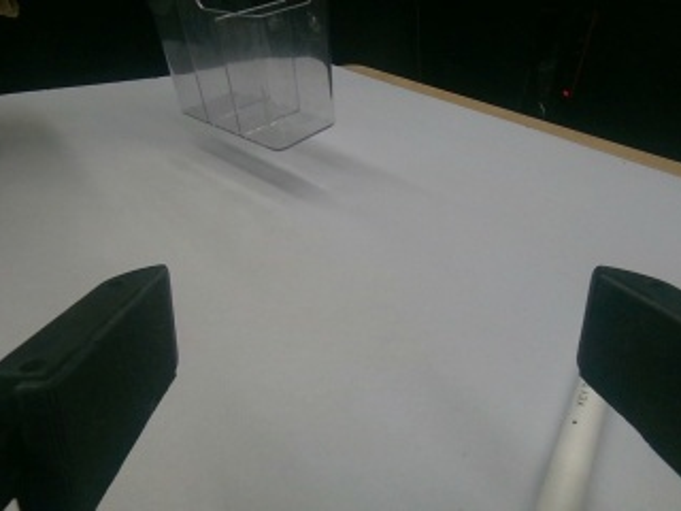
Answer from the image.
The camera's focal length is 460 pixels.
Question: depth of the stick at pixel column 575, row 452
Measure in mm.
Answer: The camera is 167 mm from the stick at pixel column 575, row 452.

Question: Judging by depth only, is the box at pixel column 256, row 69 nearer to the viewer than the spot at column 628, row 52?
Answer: Yes

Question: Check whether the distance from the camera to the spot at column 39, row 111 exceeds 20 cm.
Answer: Yes

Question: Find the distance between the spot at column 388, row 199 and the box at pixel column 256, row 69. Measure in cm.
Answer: They're about 12.8 cm apart.

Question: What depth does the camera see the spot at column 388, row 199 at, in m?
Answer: That's 0.344 m.

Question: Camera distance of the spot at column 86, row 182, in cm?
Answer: Close to 34.4 cm.

